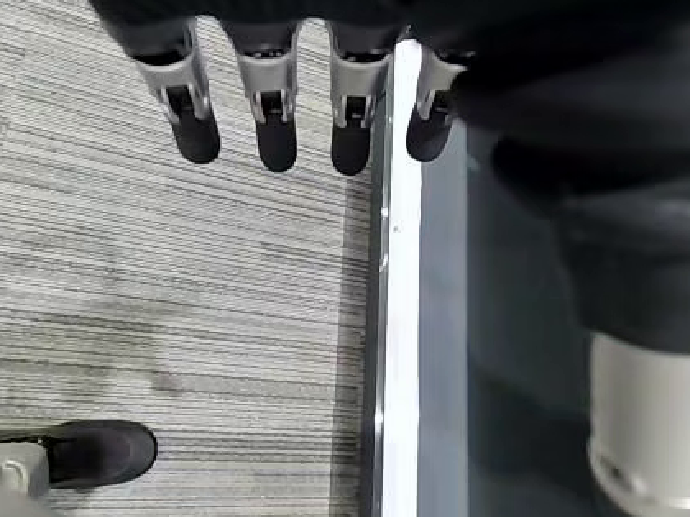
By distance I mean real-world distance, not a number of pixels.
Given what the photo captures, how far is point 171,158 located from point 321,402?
1.209 ft

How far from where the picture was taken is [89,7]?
0.662 metres

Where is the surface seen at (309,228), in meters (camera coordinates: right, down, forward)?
(-0.048, -0.041, 0.717)

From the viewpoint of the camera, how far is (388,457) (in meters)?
0.529

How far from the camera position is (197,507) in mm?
581

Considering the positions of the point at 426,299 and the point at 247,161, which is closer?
the point at 426,299

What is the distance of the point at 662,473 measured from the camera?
60 millimetres

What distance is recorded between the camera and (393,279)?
577mm

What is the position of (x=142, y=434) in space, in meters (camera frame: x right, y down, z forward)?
(-0.224, 0.195, 0.568)

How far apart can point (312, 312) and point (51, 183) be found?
0.346 meters

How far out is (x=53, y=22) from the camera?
640 mm

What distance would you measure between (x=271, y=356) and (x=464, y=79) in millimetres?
619

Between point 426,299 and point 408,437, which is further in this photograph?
point 426,299

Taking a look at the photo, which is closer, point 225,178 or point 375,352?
point 375,352

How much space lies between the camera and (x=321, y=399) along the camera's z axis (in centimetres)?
66.9

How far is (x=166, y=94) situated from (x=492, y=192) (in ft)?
1.875

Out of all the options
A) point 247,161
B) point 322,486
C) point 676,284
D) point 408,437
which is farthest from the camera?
point 247,161

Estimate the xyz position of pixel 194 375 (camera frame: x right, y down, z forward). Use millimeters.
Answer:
(-178, 140, 612)

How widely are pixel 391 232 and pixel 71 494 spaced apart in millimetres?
443

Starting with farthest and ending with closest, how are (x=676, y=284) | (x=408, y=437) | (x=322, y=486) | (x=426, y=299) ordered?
(x=322, y=486)
(x=426, y=299)
(x=408, y=437)
(x=676, y=284)

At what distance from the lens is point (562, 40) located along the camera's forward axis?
5.0cm

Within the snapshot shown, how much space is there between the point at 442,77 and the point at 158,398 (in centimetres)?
56.6

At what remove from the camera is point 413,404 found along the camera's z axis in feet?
1.794
